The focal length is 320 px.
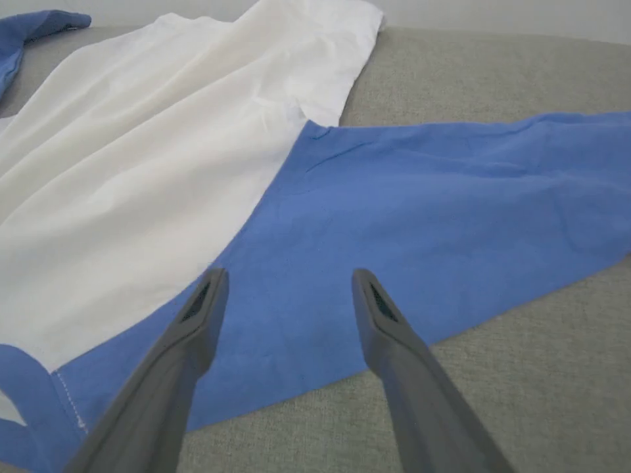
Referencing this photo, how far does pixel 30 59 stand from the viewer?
300mm

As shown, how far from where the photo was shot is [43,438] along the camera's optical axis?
0.406ft

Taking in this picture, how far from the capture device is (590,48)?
325mm

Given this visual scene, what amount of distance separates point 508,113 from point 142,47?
1.072 ft

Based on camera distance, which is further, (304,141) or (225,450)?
(304,141)

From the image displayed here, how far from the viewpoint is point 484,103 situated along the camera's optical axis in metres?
0.250

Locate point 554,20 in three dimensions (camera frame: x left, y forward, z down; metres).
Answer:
(-0.320, 0.438, -0.290)

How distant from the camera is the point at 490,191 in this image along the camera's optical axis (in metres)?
0.186

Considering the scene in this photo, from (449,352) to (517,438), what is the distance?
0.040 m

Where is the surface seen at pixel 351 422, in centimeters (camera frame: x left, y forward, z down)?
(-1.5, 13.5, 7.7)

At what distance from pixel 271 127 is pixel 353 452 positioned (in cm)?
16.8

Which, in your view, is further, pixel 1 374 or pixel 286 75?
pixel 286 75

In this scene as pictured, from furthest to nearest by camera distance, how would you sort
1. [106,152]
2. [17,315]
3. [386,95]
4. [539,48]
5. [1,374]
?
[539,48], [386,95], [106,152], [17,315], [1,374]

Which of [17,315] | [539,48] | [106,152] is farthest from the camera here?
[539,48]

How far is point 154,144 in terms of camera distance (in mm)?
205

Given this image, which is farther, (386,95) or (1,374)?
(386,95)

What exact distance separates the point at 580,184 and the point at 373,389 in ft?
0.533

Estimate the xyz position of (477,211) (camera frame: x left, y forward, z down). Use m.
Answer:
(-0.087, 0.181, -0.013)

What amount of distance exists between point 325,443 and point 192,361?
3.29 inches

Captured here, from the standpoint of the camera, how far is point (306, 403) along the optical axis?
13.9 cm

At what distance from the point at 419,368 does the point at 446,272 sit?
0.102 m

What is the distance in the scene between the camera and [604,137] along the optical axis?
218 millimetres

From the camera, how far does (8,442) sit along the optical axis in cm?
12.4
